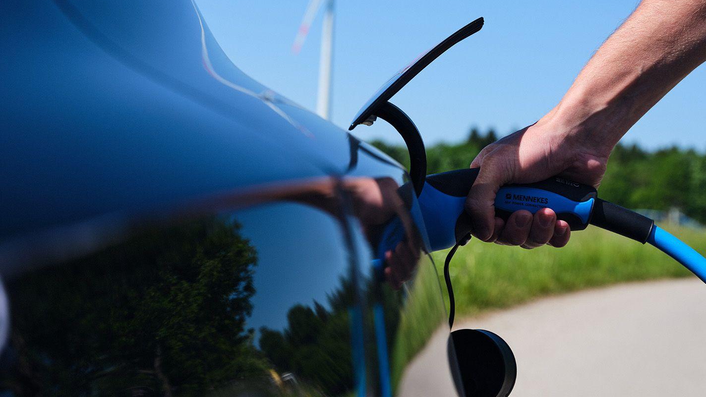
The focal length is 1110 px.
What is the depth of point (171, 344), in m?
0.50
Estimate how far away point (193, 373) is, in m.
0.51
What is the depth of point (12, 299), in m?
0.45
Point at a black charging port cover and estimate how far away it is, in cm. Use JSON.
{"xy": [484, 366], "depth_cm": 84.5}
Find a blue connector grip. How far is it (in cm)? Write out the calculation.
Pixel: (505, 203)
Opposite edges: (419, 207), (594, 197)
Apparent span = sqrt((594 - 419)**2 + (207 - 197)**2) = 175 px
Real span ~ 14.8 cm
Depth = focal length * real span / apparent span = 1110 * 14.8 / 175 = 93.9 cm
